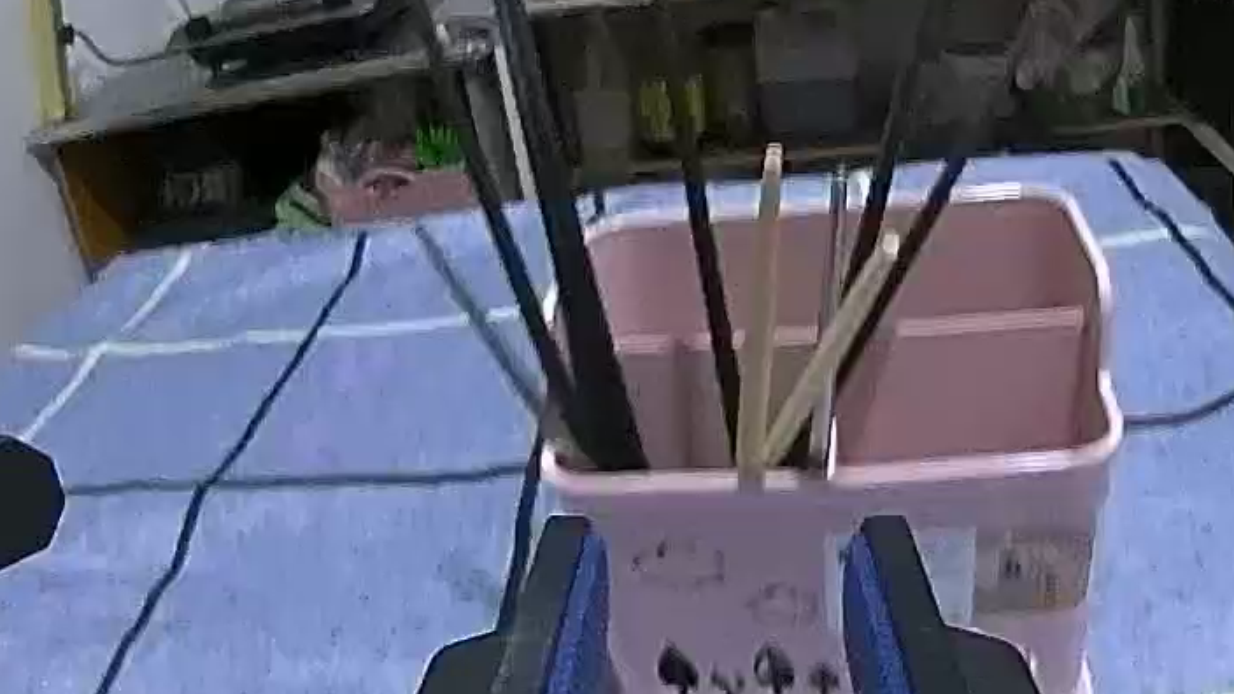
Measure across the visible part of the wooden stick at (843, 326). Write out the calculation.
Actual size ≈ 6.5 cm
Opposite edges: (771, 457), (896, 233)
Size in the image = √((896 - 771)² + (457 - 233)²) = 257 px
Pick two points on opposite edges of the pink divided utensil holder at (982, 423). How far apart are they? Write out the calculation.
Actual size ≈ 13.6 cm
Opposite edges: (557, 504), (1111, 458)
Size in the image = √((1111 - 557)² + (504 - 458)²) = 556 px
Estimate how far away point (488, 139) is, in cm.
138.0
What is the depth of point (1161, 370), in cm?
44.8
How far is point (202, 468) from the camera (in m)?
0.480
